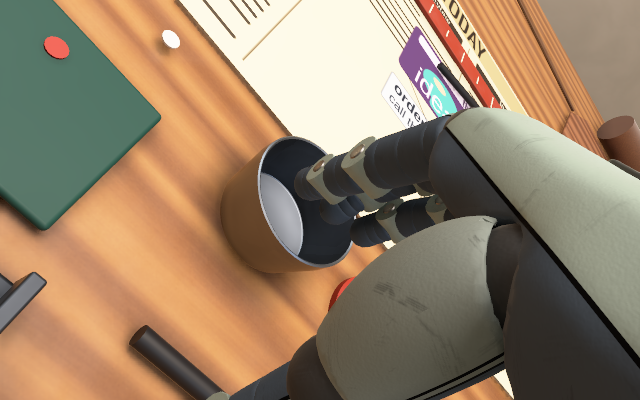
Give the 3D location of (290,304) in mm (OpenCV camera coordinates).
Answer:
(-25, 90, 454)

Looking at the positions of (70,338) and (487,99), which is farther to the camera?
(487,99)

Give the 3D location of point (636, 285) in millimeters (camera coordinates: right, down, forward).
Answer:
(36, 10, 60)

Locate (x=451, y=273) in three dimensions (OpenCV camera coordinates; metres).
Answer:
(0.019, 0.011, 0.078)

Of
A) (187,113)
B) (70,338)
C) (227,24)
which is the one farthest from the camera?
(227,24)

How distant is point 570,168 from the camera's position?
8.2 cm

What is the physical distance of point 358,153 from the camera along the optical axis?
0.15 meters

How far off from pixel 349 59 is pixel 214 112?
0.24m

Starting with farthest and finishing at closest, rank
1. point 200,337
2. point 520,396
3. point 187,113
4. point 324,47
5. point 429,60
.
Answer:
point 429,60, point 324,47, point 187,113, point 200,337, point 520,396

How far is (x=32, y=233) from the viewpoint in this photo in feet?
1.05

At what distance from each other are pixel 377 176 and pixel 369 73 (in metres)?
0.55

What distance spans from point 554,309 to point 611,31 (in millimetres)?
2849

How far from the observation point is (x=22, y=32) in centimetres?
34.2

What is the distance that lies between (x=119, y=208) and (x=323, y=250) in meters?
0.17

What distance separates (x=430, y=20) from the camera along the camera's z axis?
853 mm

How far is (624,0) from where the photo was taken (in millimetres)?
2358

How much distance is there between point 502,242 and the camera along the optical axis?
0.08m

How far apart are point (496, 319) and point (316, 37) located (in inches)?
22.26

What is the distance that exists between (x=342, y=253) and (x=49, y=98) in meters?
0.24

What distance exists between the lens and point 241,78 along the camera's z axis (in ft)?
1.63

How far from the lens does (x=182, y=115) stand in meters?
0.43

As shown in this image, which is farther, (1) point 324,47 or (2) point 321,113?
(1) point 324,47

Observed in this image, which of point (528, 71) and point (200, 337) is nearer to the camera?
point (200, 337)
